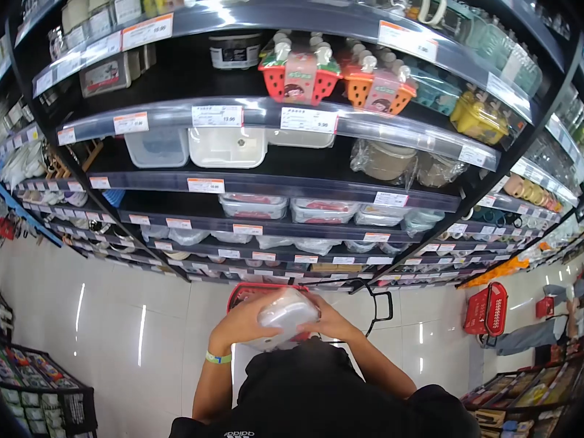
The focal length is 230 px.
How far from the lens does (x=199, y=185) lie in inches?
20.16

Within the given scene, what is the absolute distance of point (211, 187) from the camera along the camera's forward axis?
1.690ft

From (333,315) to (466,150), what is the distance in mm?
478

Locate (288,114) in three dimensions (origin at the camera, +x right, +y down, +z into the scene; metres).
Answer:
(-0.006, -0.172, 0.343)

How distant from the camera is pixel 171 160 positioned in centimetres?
49.2

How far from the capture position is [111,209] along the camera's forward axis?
2.225 ft

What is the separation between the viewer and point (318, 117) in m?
0.344

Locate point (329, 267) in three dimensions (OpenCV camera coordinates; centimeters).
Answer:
(18.8, 24.0, 109.0)

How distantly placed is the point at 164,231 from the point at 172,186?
1.416 feet

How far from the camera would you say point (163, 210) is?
0.864 meters

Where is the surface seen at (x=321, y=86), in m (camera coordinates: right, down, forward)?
(0.047, -0.212, 0.311)

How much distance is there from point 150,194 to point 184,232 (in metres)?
0.235

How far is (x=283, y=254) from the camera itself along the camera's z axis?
0.933 meters

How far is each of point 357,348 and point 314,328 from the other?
0.112 metres

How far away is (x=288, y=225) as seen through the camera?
720mm

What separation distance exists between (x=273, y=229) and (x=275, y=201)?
13.1 centimetres

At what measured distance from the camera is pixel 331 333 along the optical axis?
44.2 cm
